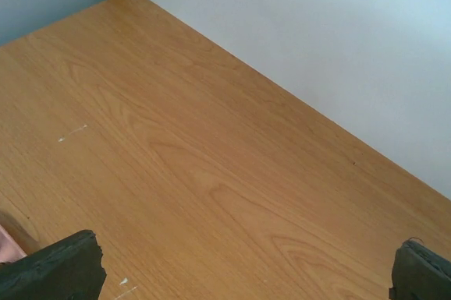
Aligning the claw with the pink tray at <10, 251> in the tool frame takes 25 cm to the left and 16 cm down.
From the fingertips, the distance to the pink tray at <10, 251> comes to 34 cm.
